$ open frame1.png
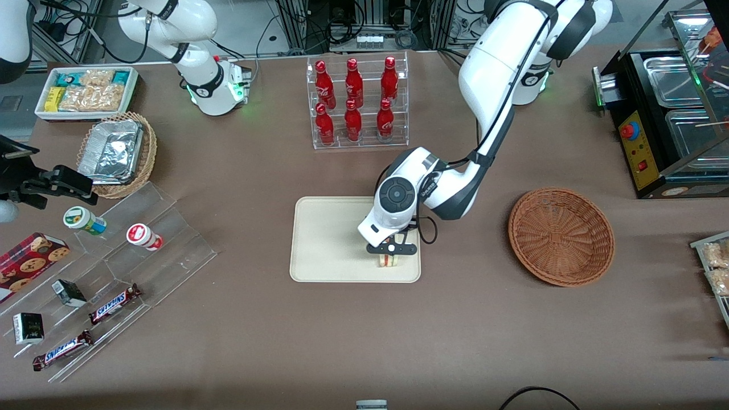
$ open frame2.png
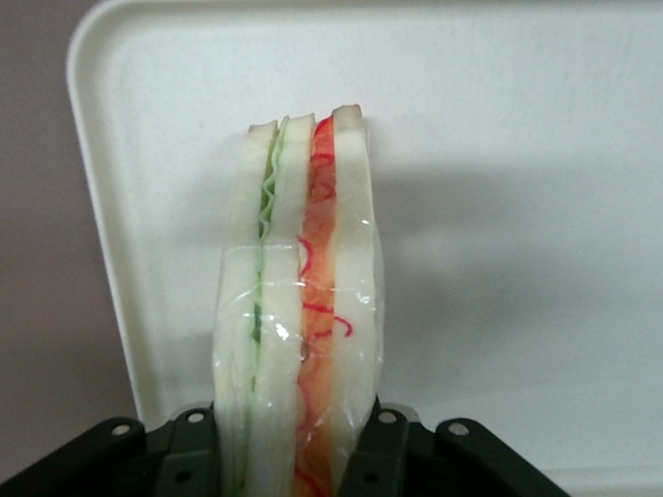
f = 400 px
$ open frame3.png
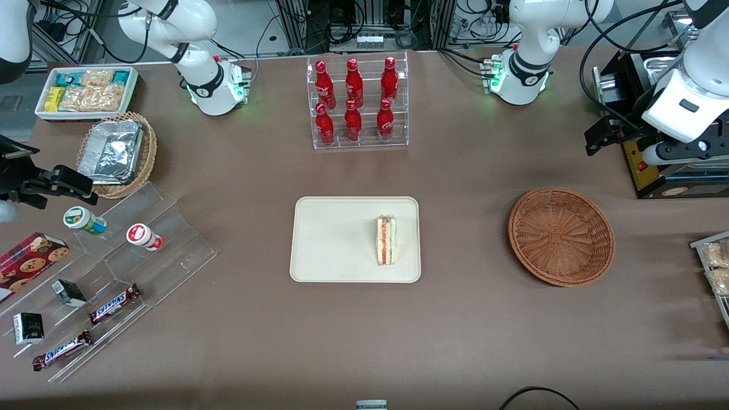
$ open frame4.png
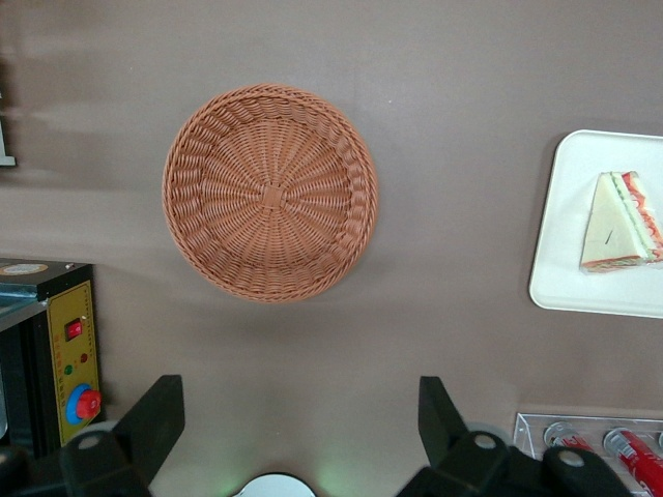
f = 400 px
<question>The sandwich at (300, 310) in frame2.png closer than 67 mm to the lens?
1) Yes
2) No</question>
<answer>2</answer>
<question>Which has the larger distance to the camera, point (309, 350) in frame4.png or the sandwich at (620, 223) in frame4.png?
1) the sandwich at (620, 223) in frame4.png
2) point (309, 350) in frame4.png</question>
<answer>2</answer>
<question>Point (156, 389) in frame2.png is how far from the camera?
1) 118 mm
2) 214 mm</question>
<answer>2</answer>
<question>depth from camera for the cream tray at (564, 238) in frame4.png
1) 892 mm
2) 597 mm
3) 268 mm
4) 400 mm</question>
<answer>2</answer>
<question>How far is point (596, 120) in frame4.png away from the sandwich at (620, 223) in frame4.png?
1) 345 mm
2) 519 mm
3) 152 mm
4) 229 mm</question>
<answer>3</answer>
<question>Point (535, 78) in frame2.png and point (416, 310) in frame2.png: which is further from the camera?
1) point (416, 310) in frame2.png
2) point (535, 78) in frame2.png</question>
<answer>1</answer>
